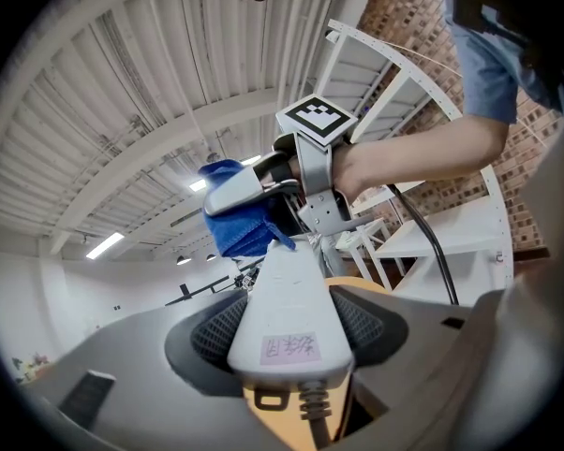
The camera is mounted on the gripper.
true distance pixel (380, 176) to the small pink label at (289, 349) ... 16.5 cm
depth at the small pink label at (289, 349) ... 5.1 cm
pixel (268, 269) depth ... 11.2 cm
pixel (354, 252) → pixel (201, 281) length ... 474.0 cm
